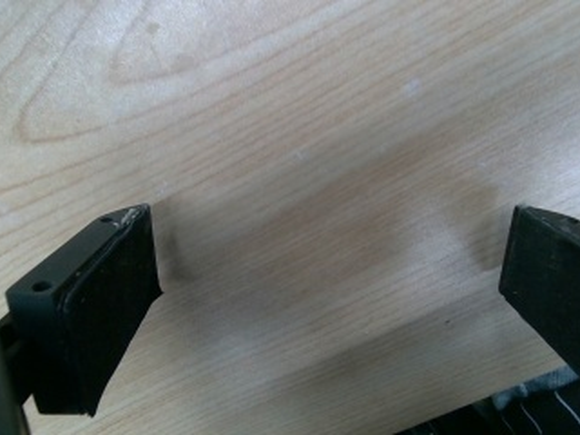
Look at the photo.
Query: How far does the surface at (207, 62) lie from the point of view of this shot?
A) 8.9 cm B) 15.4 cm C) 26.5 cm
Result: A
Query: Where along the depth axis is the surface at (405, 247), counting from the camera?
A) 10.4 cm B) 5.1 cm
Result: A
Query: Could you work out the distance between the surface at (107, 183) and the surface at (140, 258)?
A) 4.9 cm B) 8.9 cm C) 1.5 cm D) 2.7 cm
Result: D
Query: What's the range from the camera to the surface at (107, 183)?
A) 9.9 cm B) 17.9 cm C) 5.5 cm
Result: A
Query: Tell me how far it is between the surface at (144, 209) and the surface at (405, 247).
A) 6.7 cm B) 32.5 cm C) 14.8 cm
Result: A
